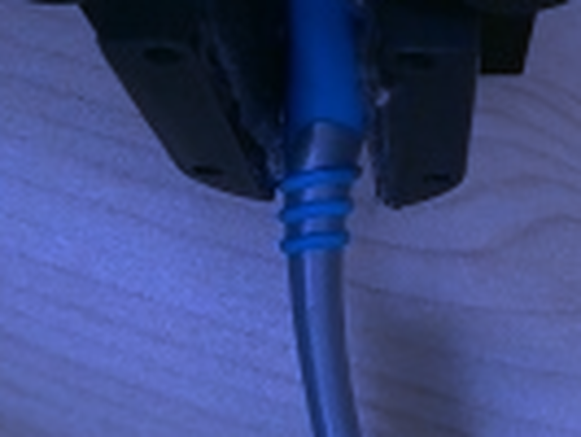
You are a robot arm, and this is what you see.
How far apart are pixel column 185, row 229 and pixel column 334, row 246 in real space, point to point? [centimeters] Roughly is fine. Approx. 4 cm.
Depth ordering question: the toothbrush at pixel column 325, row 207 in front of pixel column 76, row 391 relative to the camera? Yes.
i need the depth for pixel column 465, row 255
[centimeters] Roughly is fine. Approx. 13 cm.
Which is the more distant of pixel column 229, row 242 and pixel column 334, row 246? Pixel column 229, row 242.
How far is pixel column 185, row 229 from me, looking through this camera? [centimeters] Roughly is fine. Approx. 13 cm.
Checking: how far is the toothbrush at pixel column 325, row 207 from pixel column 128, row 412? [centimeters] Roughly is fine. Approx. 6 cm.
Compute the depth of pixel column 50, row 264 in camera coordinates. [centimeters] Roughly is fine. Approx. 14 cm.
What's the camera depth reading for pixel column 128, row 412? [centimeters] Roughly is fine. Approx. 14 cm.
